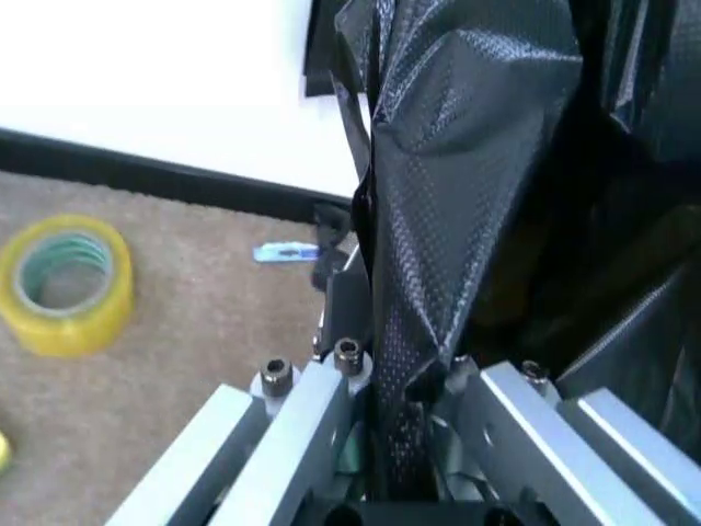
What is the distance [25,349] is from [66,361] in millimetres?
40

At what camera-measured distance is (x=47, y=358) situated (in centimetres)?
38.2

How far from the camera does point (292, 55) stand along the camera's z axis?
42.3 cm

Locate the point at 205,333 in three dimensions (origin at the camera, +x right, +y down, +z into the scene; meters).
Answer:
(-0.187, 0.066, 0.457)

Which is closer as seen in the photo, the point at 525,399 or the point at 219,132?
the point at 525,399

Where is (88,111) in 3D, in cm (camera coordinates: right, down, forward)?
(-32.0, -14.0, 42.6)

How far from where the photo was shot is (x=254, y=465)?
0.065 metres

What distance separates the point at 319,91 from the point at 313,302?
0.767 feet

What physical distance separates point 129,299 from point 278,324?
18.5cm

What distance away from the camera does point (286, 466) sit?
65 millimetres

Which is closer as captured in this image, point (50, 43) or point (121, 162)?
point (50, 43)

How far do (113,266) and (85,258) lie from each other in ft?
0.156

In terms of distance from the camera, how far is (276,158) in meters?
0.514

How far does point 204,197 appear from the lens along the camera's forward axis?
0.530 m

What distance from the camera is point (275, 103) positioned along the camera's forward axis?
46.0cm

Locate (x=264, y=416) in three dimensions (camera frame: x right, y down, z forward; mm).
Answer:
(-21, 27, 85)

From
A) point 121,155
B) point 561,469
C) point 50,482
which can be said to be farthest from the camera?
point 121,155

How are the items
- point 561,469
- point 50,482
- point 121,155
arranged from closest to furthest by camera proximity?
point 561,469 < point 50,482 < point 121,155

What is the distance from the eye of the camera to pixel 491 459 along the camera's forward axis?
81 millimetres

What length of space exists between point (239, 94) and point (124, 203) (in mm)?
206

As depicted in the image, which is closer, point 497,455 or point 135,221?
point 497,455

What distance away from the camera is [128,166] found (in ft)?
1.563

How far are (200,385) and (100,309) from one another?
0.126 meters
